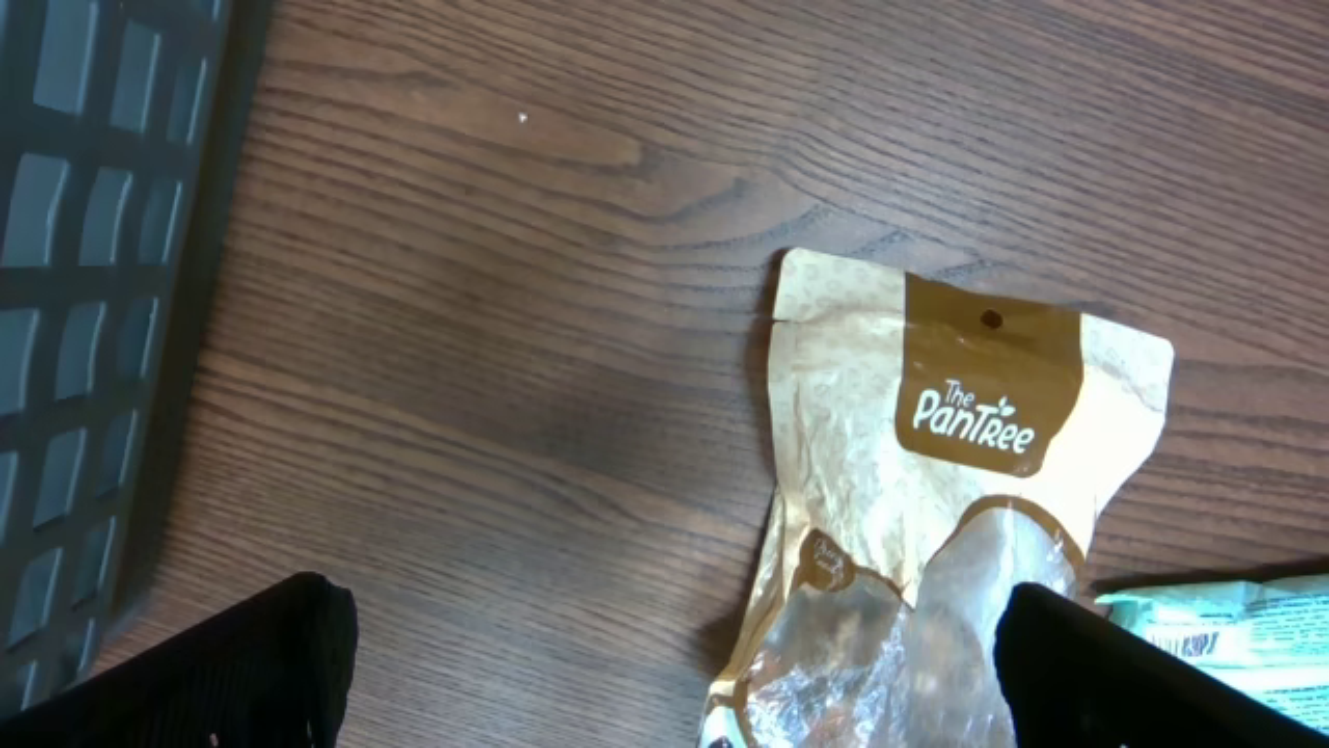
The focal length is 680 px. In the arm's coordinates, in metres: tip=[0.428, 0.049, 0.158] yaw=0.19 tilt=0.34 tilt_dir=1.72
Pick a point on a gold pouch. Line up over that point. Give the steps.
Gold pouch: at (970, 404)
Spot straight below the gripper: (659, 414)
Error right in the image ≈ 0.106 m
Error up in the image ≈ 0.010 m
Image right, in the arm's axes = (cos(yaw), sin(yaw)) = (cos(0.19), sin(0.19)) = (0.982, 0.189)
Image up, in the arm's axes = (-sin(yaw), cos(yaw)) = (-0.189, 0.982)
Move = error right * image right + error up * image up = 0.106 * (0.982, 0.189) + 0.010 * (-0.189, 0.982) = (0.102, 0.030) m
New position = tip + move = (0.428, 0.049) + (0.102, 0.030) = (0.530, 0.079) m
Length of the move = sqrt(0.102^2 + 0.030^2) = 0.106 m
Lined up before moving (within 0.02 m)? 0.106 >= 0.02, so no
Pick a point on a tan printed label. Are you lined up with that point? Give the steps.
Tan printed label: at (993, 366)
Spot straight below the gripper: (659, 414)
Error right in the image ≈ 0.113 m
Error up in the image ≈ 0.023 m
Image right, in the arm's axes = (cos(yaw), sin(yaw)) = (cos(0.19), sin(0.19)) = (0.982, 0.189)
Image up, in the arm's axes = (-sin(yaw), cos(yaw)) = (-0.189, 0.982)
Move = error right * image right + error up * image up = 0.113 * (0.982, 0.189) + 0.023 * (-0.189, 0.982) = (0.107, 0.044) m
New position = tip + move = (0.428, 0.049) + (0.107, 0.044) = (0.535, 0.093) m
Length of the move = sqrt(0.107^2 + 0.044^2) = 0.116 m
Lined up (within 0.02 m)? 0.116 >= 0.02, so no
